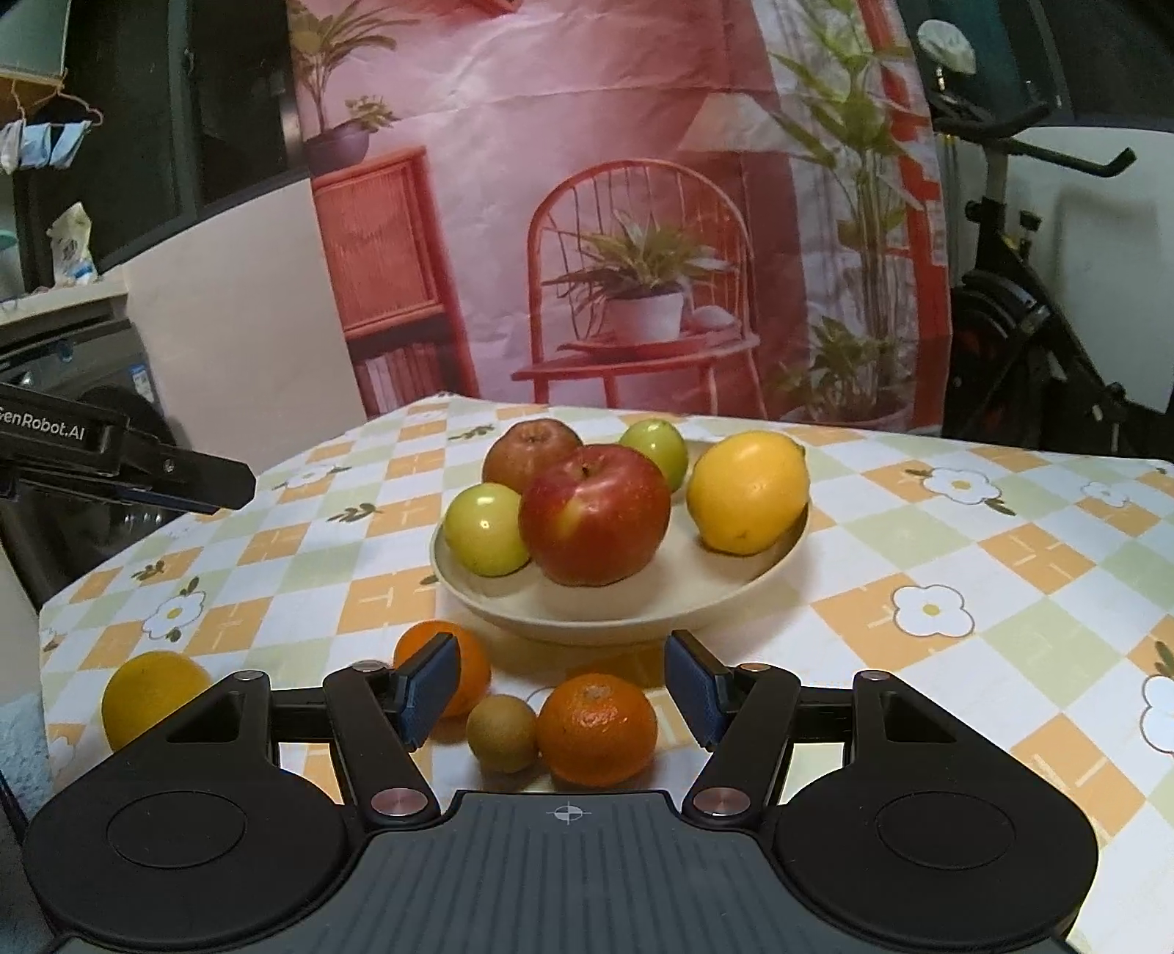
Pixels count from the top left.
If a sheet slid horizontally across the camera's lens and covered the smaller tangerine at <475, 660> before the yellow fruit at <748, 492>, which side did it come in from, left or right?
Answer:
Left
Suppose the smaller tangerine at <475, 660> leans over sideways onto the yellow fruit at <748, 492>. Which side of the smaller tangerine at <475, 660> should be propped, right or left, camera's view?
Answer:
Right
